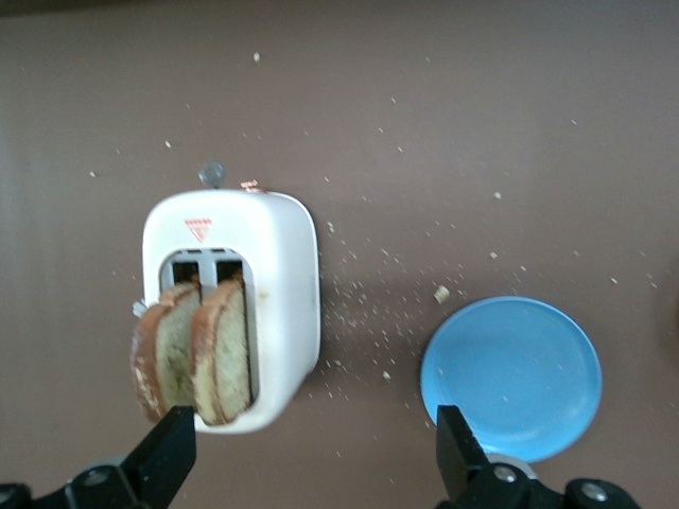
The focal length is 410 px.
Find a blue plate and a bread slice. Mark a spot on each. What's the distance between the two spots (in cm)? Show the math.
Blue plate: pixel (507, 360), depth: about 48.3 cm
Bread slice: pixel (220, 363), depth: about 30.9 cm
Gap across the image: about 29.0 cm
Depth gap = 48.3 - 30.9 = 17.4 cm
Distance = sqrt(gap across the image^2 + depth gap^2) = sqrt(29.0^2 + 17.4^2) = 33.8 cm
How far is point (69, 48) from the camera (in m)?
0.523
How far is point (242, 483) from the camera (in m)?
0.557
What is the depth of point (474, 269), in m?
0.484
